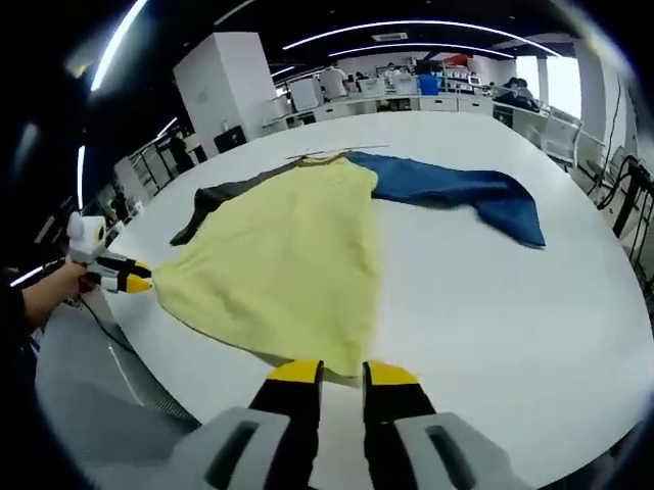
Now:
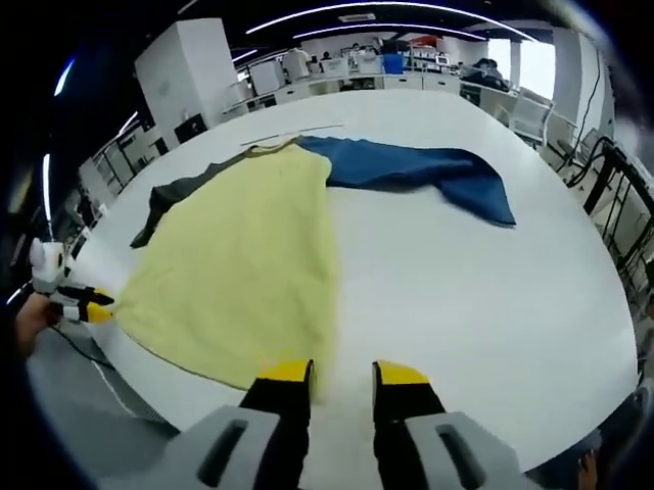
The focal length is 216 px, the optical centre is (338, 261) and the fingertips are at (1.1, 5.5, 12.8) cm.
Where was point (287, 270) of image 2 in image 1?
[333, 269]
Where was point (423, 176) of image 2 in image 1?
[460, 195]
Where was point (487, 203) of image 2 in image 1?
[519, 224]
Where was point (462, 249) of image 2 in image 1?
[496, 266]
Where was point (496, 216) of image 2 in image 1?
[526, 237]
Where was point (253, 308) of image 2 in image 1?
[299, 300]
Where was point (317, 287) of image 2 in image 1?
[360, 286]
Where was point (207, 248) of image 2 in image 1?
[258, 245]
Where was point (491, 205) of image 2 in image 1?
[523, 226]
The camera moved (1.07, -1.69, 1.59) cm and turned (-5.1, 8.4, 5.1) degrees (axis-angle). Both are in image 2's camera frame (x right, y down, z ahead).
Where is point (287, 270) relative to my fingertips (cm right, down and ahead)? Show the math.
Match in image 1: (333, 269)
Lens distortion: small
Corrected for the turn = (333, 269) rotated by (5.1, -8.4, -5.1) degrees = (301, 252)
Disparity in y = 252 − 270 = -18 px
Pixels from centre = 252 − 261 = -9 px
Depth = (focal length × move down − pixels from centre × move ahead) ÷ disparity = (216 × (-1.69) − (-9) × 1.59) ÷ (-18) = (-365.04 − (-14.31)) ÷ (-18) = -350.73 ÷ (-18) = 19.5 cm
Right of the camera = (x − centre x) × depth ÷ focal length = (287 − 338) × 19.5 ÷ 216 = -4.6 cm
Down from the camera = (y − centre y) × depth ÷ focal length = (270 − 261) × 19.5 ÷ 216 = 0.8 cm
Offset = (right, down, depth) − fingertips = (-4.6, 0.8, 19.5) − (1.1, 5.5, 12.8) = (-5.7, -4.7, 6.7) cm
Is that point where the fingertips would close? no
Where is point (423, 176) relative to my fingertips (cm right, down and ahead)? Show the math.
Match in image 1: (460, 195)
Lens distortion: too large to triangulate
Estimated depth ≈ 22.8 cm
Right of the camera ≈ 10.2 cm
Down from the camera ≈ -10.2 cm
Offset = (right, down, depth) − fingertips = (10.2, -10.2, 22.8) − (1.1, 5.5, 12.8) = (9.1, -15.7, 10.0) cm
Is that point where the fingertips would close? no
